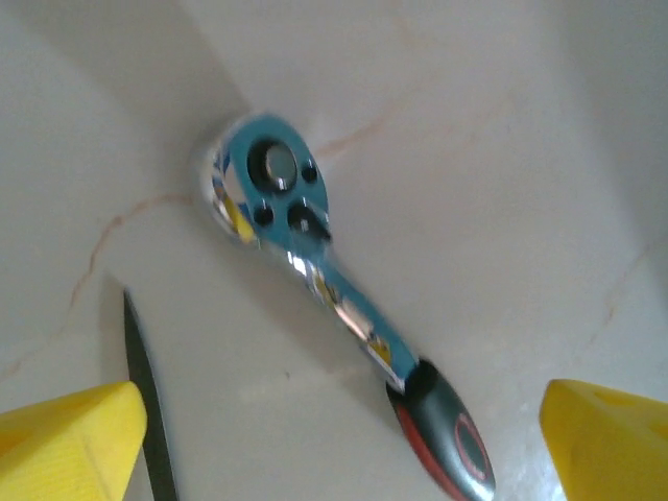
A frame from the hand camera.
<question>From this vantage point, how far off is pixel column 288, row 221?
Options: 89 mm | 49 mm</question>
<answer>89 mm</answer>
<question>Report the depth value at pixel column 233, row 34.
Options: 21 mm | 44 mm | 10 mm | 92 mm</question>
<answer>92 mm</answer>
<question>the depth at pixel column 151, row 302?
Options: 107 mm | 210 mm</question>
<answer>107 mm</answer>
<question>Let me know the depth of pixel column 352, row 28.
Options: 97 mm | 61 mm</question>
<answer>97 mm</answer>
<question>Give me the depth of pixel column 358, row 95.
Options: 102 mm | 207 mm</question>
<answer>102 mm</answer>
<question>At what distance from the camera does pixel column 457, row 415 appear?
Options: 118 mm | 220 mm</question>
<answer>118 mm</answer>
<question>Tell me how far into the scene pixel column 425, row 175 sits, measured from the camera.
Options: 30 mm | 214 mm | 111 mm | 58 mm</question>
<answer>111 mm</answer>
